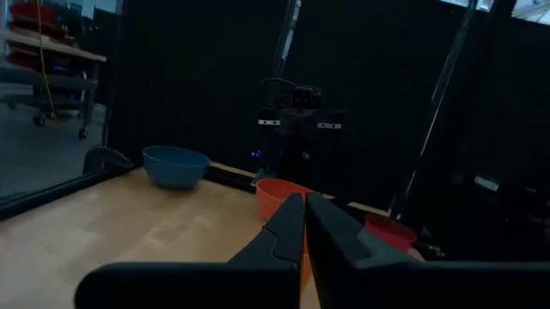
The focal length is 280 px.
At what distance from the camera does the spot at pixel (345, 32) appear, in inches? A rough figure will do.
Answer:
53
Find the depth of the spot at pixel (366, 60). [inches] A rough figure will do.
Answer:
54
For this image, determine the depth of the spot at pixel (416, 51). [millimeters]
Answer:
1343
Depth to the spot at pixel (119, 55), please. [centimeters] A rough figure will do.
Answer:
145
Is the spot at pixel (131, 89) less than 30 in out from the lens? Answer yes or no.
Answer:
No.
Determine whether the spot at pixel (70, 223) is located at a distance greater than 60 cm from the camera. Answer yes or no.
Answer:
No.
